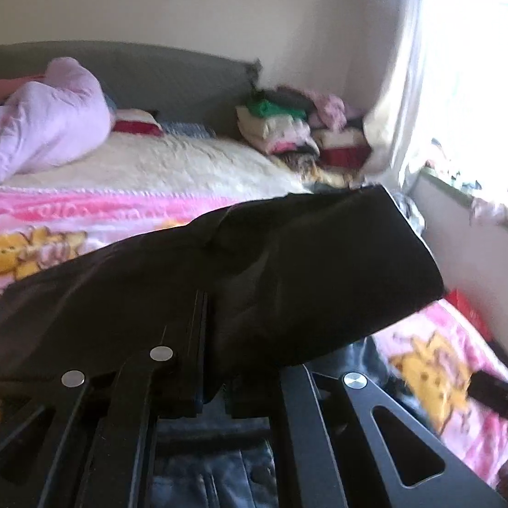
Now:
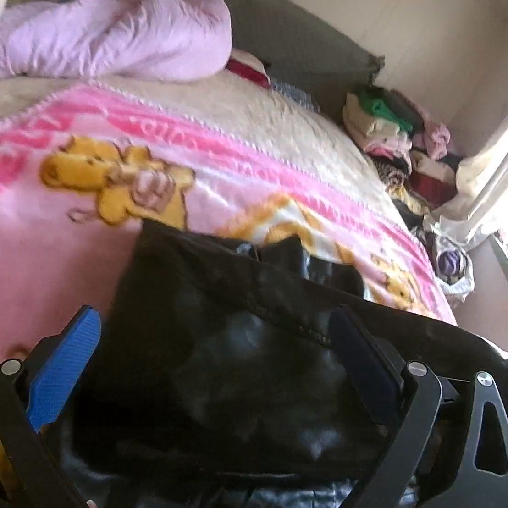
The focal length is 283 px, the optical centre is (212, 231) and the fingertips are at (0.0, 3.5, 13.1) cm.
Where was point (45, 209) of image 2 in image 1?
out of view
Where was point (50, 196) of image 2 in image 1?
out of view
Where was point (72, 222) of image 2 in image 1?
[0, 296]
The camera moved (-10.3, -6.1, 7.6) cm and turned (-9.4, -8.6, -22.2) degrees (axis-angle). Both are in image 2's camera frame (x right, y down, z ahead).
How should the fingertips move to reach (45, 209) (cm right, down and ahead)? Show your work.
In image 1: out of view, so can't triangulate
Estimated depth ≈ 26.8 cm
Right of the camera ≈ -18.1 cm
Down from the camera ≈ -2.4 cm
From the fingertips = (right, down, depth) - fingertips = (-18.1, -2.4, 26.8) - (0.0, 3.5, 13.1) = (-18.1, -5.9, 13.7) cm
Between the fingers? no
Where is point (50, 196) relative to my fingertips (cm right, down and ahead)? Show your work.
In image 1: out of view, so can't triangulate
Estimated depth ≈ 28.3 cm
Right of the camera ≈ -18.5 cm
Down from the camera ≈ -4.1 cm
From the fingertips = (right, down, depth) - fingertips = (-18.5, -4.1, 28.3) - (0.0, 3.5, 13.1) = (-18.5, -7.6, 15.2) cm
Between the fingers? no
